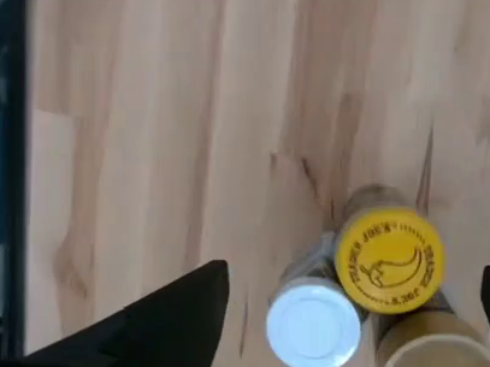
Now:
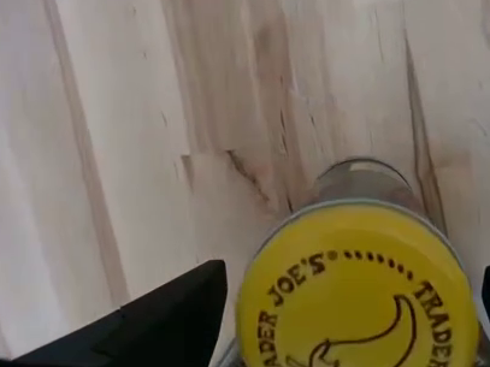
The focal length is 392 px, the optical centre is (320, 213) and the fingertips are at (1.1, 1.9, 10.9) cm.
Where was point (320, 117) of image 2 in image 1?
[368, 156]
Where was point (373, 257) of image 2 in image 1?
[411, 230]
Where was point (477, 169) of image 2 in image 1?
[453, 210]
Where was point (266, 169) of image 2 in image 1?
[324, 177]
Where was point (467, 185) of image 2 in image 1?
[445, 218]
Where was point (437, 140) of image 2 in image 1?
[434, 186]
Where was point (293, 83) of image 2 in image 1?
[357, 133]
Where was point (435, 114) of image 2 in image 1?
[437, 172]
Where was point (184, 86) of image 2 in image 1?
[288, 111]
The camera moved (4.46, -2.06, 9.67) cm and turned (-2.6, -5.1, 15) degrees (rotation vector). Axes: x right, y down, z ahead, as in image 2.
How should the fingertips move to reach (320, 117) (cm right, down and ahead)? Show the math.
Match in image 1: (368, 156)
Lens distortion: small
Without the rotation = (368, 156) rotated by (2.6, 5.1, -15) degrees = (385, 122)
Shift in x = 385 − 320 = 65 px
Pixels from centre = 385 − 320 = 65 px
Depth = (focal length × move right − pixels from centre × move ahead) ÷ shift = (392 × 4.46 − 65 × 9.67) ÷ 65 = (1748.32 − 628.55) ÷ 65 = 1119.77 ÷ 65 = 17.2 cm
Right of the camera = (x − centre x) × depth ÷ focal length = (320 − 320) × 17.2 ÷ 392 = 0.0 cm
Down from the camera = (y − centre y) × depth ÷ focal length = (117 − 213) × 17.2 ÷ 392 = -4.2 cm
From the fingertips = (right, down, depth) − fingertips = (0.0, -4.2, 17.2) − (1.1, 1.9, 10.9) = (-1.1, -6.1, 6.3) cm
Between the fingers? no
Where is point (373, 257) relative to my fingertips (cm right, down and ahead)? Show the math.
Match in image 1: (411, 230)
Lens distortion: small
Without the rotation = (411, 230) rotated by (2.6, 5.1, -15) degrees = (447, 183)
Shift in x = 447 − 373 = 74 px
Pixels from centre = 447 − 320 = 127 px
Depth = (focal length × move right − pixels from centre × move ahead) ÷ shift = (392 × 4.46 − 127 × 9.67) ÷ 74 = (1748.32 − 1228.09) ÷ 74 = 520.23 ÷ 74 = 7.0 cm
Right of the camera = (x − centre x) × depth ÷ focal length = (373 − 320) × 7.0 ÷ 392 = 0.9 cm
Down from the camera = (y − centre y) × depth ÷ focal length = (257 − 213) × 7.0 ÷ 392 = 0.8 cm
From the fingertips = (right, down, depth) − fingertips = (0.9, 0.8, 7.0) − (1.1, 1.9, 10.9) = (-0.2, -1.1, -3.9) cm
Between the fingers? no
